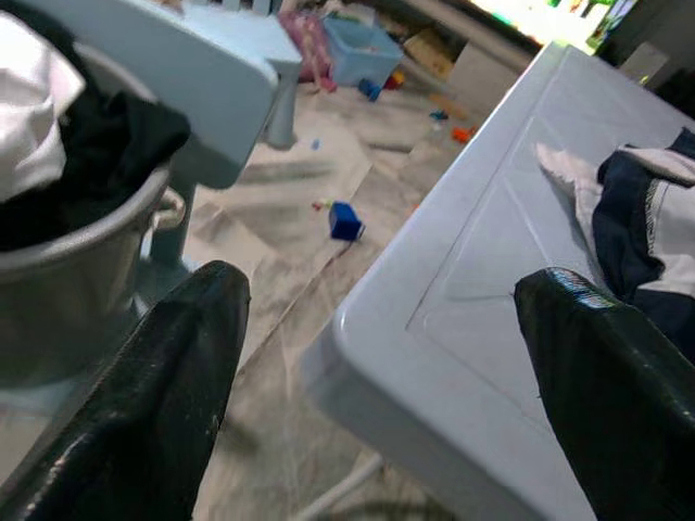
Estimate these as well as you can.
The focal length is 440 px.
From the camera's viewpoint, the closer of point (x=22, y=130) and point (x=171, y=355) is point (x=171, y=355).
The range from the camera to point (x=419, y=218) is 9.3 inches.
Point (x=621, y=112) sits 22.1 inches from the camera.
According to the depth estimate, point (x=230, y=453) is 33.1 inches from the camera.
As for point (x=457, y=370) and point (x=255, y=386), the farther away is point (x=255, y=386).
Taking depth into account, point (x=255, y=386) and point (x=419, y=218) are 31.0 inches apart.
